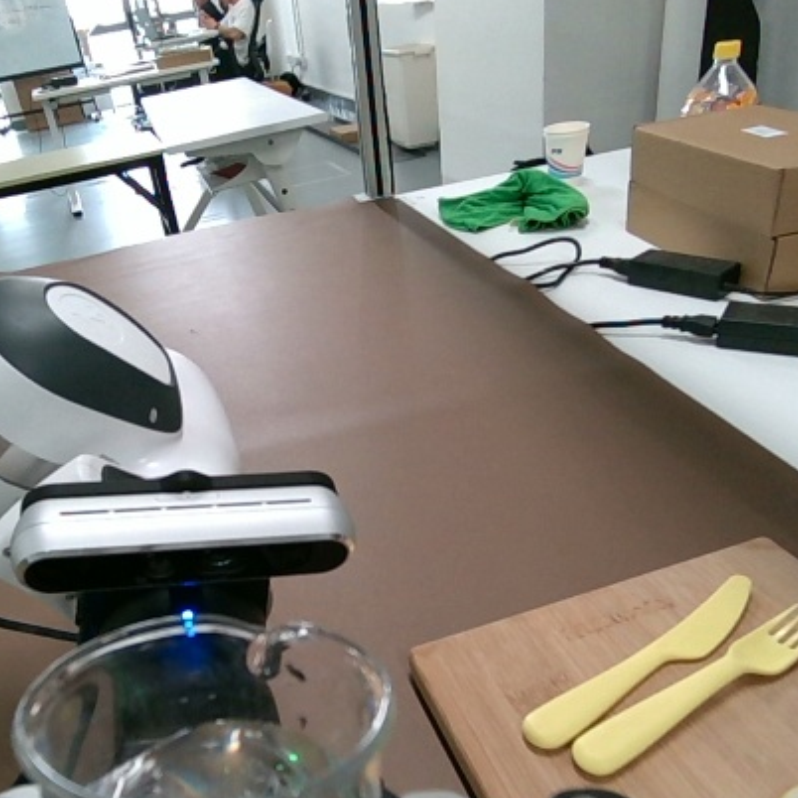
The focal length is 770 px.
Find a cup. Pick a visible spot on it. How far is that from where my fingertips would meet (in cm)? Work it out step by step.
Where the fingertips would meet: at (250, 750), depth ~ 16.4 cm
Cup: at (201, 753), depth ~ 14.1 cm
Forward = object depth - fingertip depth = 14.1 - 16.4 = -2.3 cm
Right of the fingertips ~ -0.8 cm
Down from the fingertips ~ -0.8 cm
Total distance = sqrt(forward**2 + right**2 + down**2) = sqrt((-2.3)**2 + (-0.8)**2 + (-0.8)**2) = 2.6 cm
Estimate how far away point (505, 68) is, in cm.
268.4
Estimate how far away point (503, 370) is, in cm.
73.7
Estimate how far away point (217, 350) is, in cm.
87.3
